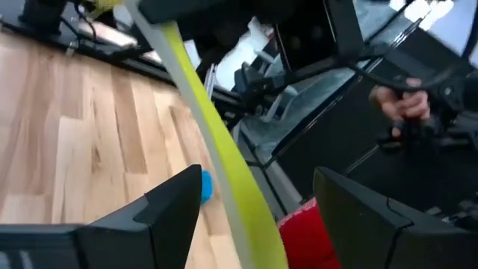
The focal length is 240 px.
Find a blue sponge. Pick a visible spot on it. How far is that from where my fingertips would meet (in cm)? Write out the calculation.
Where the fingertips would meet: pixel (263, 178), depth ≈ 11.0 cm
Blue sponge: pixel (208, 193), depth ≈ 44.4 cm
Forward = object depth - fingertip depth = 44.4 - 11.0 = 33.4 cm
Right of the fingertips ≈ -7.0 cm
Down from the fingertips ≈ 8.6 cm
Distance = √(forward² + right² + down²) = √(33.4² + (-7.0)² + 8.6²) = 35.2 cm
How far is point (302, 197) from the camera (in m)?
2.340
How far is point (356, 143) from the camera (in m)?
2.084
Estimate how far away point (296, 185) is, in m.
2.405
